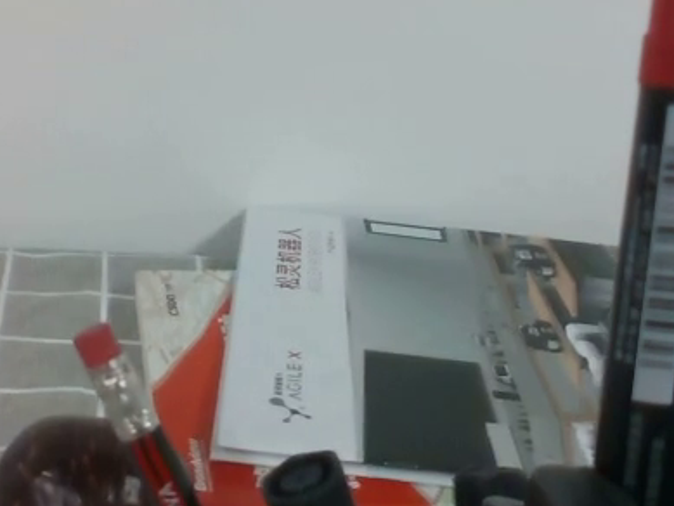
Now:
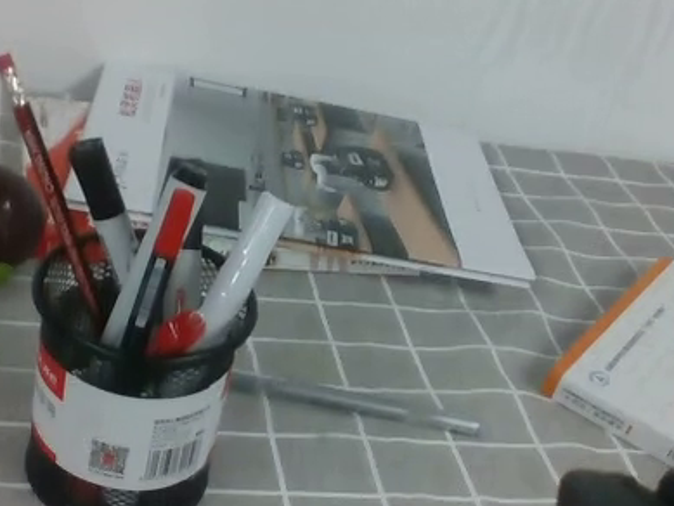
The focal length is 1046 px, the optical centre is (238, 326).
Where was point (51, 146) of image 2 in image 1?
[187, 351]
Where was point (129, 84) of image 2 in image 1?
[283, 238]
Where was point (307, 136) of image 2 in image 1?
[550, 294]
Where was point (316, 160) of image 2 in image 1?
[576, 334]
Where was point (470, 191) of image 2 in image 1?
out of view
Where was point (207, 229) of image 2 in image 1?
[449, 482]
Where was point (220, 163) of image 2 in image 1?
[437, 355]
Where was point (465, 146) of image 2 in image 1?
out of view
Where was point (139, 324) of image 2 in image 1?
out of view
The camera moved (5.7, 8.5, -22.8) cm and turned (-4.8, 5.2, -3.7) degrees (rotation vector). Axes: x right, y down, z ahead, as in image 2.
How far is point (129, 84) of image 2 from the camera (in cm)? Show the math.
Same point in image 1: (283, 238)
Lens distortion: small
Without the rotation = (283, 238) rotated by (4.8, -5.2, 3.7) degrees = (196, 149)
Disparity in x = 196 - 129 = 67 px
Pixels from centre = 196 - 238 = -42 px
Depth = (focal length · move right - pixels from centre · move ahead) / disparity = (1046 · 5.7 - (-42) · (-22.8)) / 67 = (5962.2 - 957.6) / 67 = 5004.6 / 67 = 74.7 cm
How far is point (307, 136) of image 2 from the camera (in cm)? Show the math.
Same point in image 1: (550, 294)
Lens distortion: small
Without the rotation = (550, 294) rotated by (4.8, -5.2, 3.7) degrees = (455, 224)
Disparity in x = 455 - 307 = 148 px
Pixels from centre = 455 - 238 = 217 px
Depth = (focal length · move right - pixels from centre · move ahead) / disparity = (1046 · 5.7 - 217 · (-22.8)) / 148 = (5962.2 - (-4947.6)) / 148 = 10909.8 / 148 = 73.7 cm
